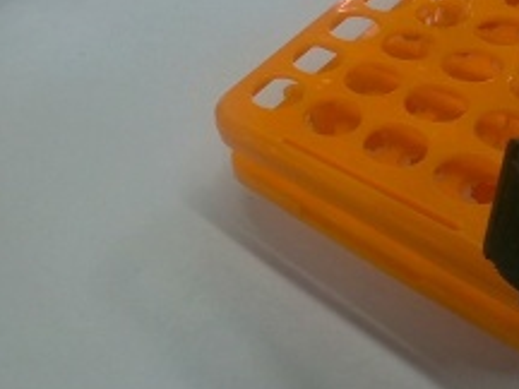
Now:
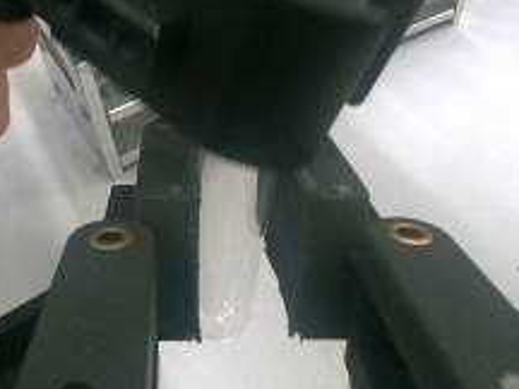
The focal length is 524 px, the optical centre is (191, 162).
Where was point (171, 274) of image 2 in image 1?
out of view
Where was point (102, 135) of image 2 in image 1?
out of view
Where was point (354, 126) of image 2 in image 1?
[6, 9]
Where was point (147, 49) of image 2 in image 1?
moved
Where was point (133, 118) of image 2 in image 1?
out of view
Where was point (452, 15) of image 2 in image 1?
out of view
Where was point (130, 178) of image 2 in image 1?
out of view
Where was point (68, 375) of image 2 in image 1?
on the gripper
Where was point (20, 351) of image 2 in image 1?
on the gripper
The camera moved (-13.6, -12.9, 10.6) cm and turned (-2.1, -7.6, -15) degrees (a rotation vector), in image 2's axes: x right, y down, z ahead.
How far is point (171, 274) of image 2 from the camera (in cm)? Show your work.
In image 1: out of view, so can't triangulate
Depth by eye ≈ 7.9 cm
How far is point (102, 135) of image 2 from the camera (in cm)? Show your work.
In image 1: out of view, so can't triangulate
Depth by eye ≈ 24.8 cm
